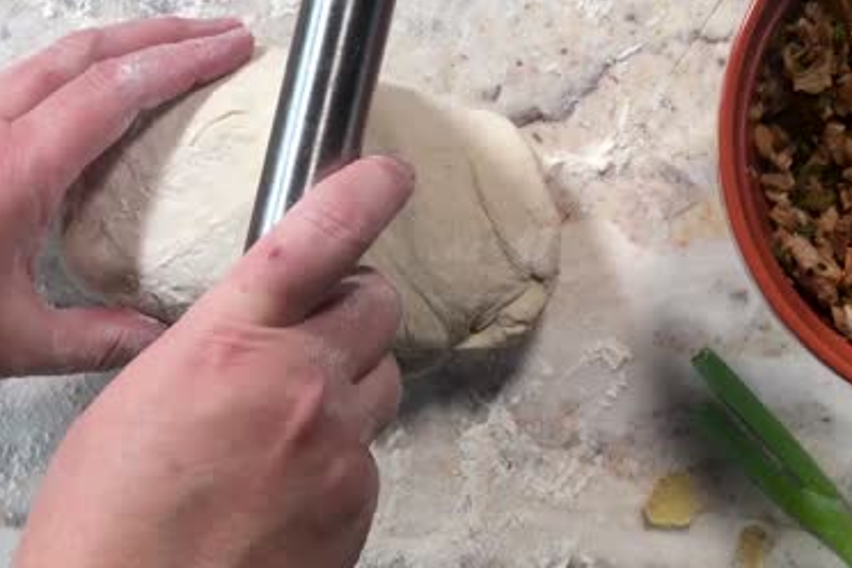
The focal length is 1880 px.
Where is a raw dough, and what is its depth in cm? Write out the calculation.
Position in the image: (424, 253)
Opposite edges: (76, 193), (557, 230)
Apparent size = √((557 - 76)² + (230 - 193)²) = 482 px
Physical size ≈ 17.5 cm
Distance from the camera = focal length · physical size / apparent size = 1880 · 17.5 / 482 = 68.3 cm
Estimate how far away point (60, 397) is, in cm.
75.9
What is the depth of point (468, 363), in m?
0.744
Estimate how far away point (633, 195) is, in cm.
73.8
